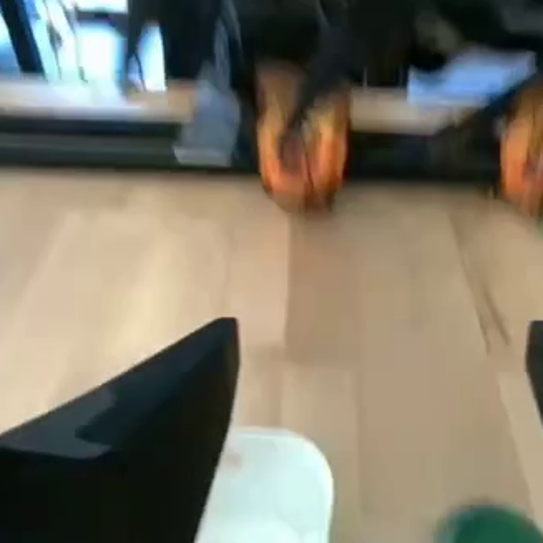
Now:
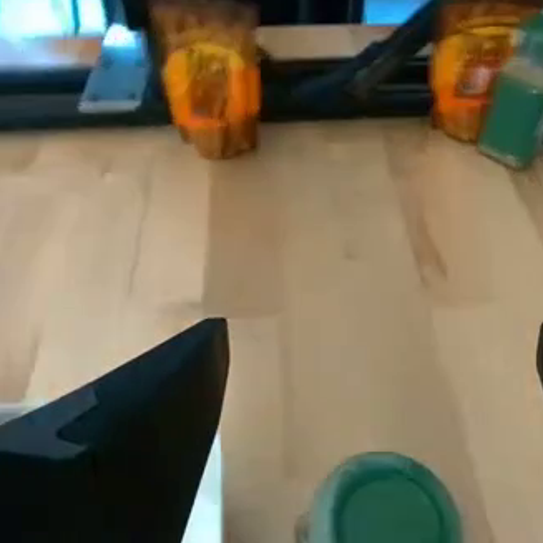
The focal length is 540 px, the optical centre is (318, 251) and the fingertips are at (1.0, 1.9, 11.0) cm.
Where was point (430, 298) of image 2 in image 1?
[494, 362]
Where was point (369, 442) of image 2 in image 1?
[441, 496]
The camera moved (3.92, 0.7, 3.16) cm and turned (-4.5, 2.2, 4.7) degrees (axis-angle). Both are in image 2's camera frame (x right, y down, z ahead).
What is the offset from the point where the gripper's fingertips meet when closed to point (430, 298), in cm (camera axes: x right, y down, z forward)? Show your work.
Same point in image 1: (494, 362)
Lens distortion: small
Corrected for the turn = (494, 362) rotated by (4.5, -2.2, -4.7) degrees = (476, 304)
Disparity in x = 476 − 430 = 46 px
Pixels from centre = 476 − 318 = 158 px
Depth = (focal length × move right − pixels from centre × move ahead) / disparity = (540 × 3.92 − 158 × 3.16) / 46 = (2116.8 − 499.28) / 46 = 1617.52 / 46 = 35.2 cm
Right of the camera = (x − centre x) × depth / focal length = (430 − 318) × 35.2 / 540 = 7.3 cm
Down from the camera = (y − centre y) × depth / focal length = (298 − 251) × 35.2 / 540 = 3.1 cm
From the fingertips = (right, down, depth) − fingertips = (7.3, 3.1, 35.2) − (1.0, 1.9, 11.0) = (6.3, 1.2, 24.2) cm
Between the fingers? no
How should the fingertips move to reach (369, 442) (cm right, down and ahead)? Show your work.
Same point in image 1: (441, 496)
Lens distortion: small
Corrected for the turn = (441, 496) rotated by (4.5, -2.2, -4.7) degrees = (433, 435)
Disparity in x = 433 − 369 = 64 px
Pixels from centre = 433 − 318 = 115 px
Depth = (focal length × move right − pixels from centre × move ahead) / disparity = (540 × 3.92 − 115 × 3.16) / 64 = (2116.8 − 363.4) / 64 = 1753.4 / 64 = 27.4 cm
Right of the camera = (x − centre x) × depth / focal length = (369 − 318) × 27.4 / 540 = 2.6 cm
Down from the camera = (y − centre y) × depth / focal length = (442 − 251) × 27.4 / 540 = 9.7 cm
From the fingertips = (right, down, depth) − fingertips = (2.6, 9.7, 27.4) − (1.0, 1.9, 11.0) = (1.6, 7.8, 16.4) cm
Between the fingers? no
